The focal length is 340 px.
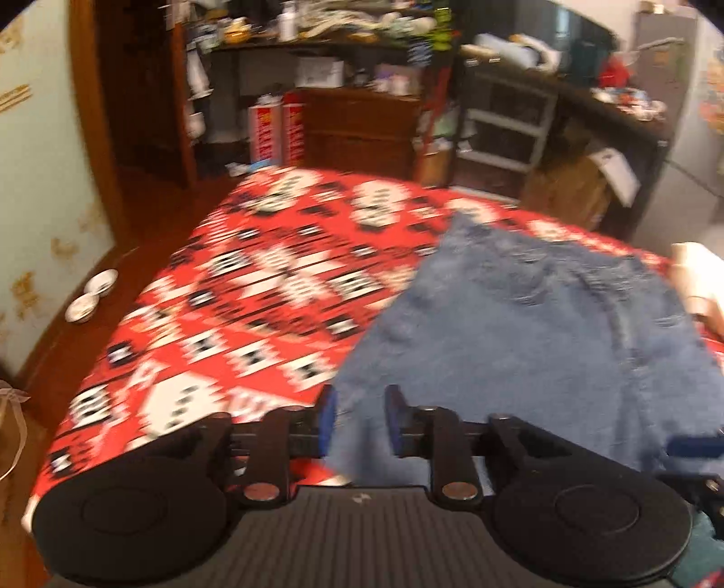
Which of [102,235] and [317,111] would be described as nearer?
[102,235]

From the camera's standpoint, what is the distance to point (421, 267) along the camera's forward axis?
1.017ft

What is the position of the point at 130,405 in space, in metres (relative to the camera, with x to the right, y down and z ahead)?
(-0.174, 0.068, 0.203)

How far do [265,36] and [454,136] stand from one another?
0.94 m

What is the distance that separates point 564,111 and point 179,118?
181.7 centimetres

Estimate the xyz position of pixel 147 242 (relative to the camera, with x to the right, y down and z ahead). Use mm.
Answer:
(-892, -300, 1172)

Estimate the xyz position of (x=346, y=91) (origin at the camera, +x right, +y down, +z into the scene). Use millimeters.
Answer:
(-66, -933, 1183)

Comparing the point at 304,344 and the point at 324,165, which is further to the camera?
the point at 324,165

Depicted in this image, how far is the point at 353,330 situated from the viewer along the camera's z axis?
10.82 inches

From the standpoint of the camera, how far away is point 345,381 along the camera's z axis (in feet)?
0.75

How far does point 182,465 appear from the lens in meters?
0.06

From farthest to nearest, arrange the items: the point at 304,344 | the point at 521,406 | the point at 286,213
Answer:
the point at 286,213
the point at 304,344
the point at 521,406

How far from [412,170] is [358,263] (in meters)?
1.19

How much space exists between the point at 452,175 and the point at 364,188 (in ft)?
3.14

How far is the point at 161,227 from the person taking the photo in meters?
1.25

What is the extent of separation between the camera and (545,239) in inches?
16.63

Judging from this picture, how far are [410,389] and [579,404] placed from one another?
0.14m

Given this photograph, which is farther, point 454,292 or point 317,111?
point 317,111

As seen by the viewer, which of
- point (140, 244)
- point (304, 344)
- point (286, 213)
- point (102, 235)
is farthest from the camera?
point (140, 244)

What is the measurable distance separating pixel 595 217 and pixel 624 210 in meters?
0.17

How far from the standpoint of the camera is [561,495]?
0.05 m

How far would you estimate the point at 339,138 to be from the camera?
1.35 m

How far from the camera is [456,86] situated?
3.397 feet
